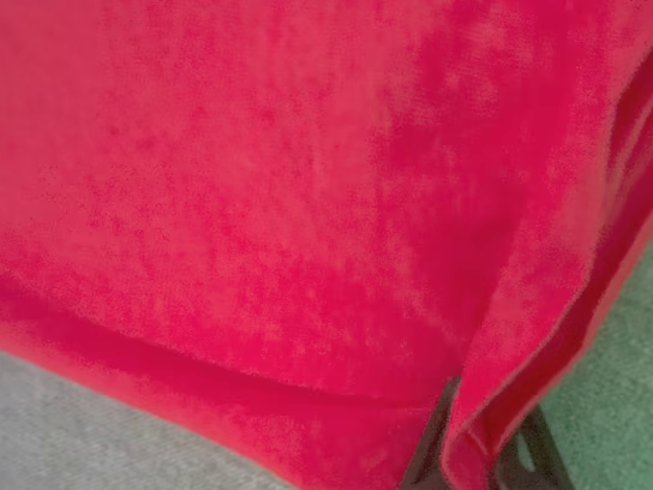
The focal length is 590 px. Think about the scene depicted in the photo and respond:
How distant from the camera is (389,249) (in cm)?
9.4

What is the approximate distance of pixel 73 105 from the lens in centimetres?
12.0

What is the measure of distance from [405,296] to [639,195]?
3.8cm

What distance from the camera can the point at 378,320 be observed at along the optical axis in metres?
0.096

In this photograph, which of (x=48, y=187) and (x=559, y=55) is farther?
(x=48, y=187)

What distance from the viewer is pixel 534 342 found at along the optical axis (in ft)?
0.253

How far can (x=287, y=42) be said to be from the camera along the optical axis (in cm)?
9.8

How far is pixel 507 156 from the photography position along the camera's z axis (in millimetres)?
83

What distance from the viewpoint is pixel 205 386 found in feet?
0.373

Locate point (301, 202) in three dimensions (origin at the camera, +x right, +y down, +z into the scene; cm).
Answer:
(-0.3, -0.7, 10.1)

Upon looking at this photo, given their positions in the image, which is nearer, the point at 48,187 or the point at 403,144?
the point at 403,144

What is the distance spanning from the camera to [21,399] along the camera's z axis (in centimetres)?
14.0

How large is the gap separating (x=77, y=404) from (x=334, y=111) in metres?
0.082

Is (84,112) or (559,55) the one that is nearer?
(559,55)

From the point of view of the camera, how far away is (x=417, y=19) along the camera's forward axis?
3.43 inches

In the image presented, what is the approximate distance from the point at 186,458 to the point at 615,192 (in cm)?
9.3

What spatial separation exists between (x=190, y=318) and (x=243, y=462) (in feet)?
0.093

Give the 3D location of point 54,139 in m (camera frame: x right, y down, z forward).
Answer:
(-0.047, -0.018, 0.123)

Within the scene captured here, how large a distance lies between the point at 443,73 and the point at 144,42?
0.052m

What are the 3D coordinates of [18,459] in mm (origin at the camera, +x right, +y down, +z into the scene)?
(-67, 48, 144)
